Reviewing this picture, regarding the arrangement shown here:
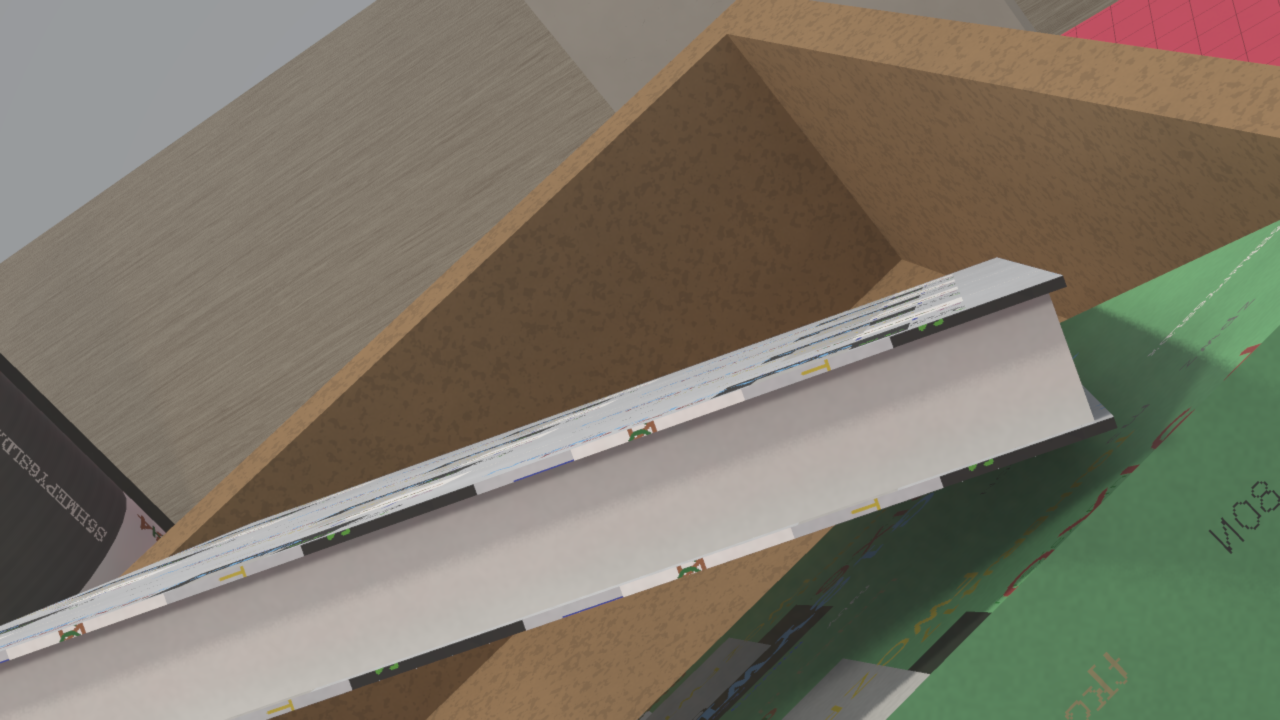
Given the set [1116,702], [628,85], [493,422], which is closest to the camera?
[1116,702]

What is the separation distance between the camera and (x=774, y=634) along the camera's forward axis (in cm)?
29.9

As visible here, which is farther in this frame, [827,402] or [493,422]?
[493,422]

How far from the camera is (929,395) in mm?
189

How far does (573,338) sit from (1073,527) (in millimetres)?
327

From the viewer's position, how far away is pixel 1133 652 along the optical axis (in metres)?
0.190

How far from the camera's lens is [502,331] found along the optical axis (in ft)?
1.664

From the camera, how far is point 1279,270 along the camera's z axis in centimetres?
21.7

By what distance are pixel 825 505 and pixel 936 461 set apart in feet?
0.033

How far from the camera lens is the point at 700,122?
51.4cm

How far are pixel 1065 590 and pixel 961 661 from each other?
0.011 meters

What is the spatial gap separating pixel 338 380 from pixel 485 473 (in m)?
0.300

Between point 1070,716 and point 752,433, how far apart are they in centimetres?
3.6

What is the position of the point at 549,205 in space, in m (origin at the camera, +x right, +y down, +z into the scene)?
(-0.020, -0.035, 0.505)

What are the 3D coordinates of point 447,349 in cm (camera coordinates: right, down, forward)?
(-4.3, -0.2, 50.3)

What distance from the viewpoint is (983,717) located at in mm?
188

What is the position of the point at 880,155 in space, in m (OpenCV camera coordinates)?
(0.052, -0.045, 0.488)

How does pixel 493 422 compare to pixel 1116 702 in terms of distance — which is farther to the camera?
pixel 493 422

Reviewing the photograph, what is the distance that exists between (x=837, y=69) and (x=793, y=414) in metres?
0.284

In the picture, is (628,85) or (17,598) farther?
(628,85)

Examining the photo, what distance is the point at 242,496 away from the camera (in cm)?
49.4

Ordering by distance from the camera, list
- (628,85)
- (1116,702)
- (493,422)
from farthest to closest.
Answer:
(628,85) > (493,422) > (1116,702)

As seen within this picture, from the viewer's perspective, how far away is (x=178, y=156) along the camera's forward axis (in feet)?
17.490
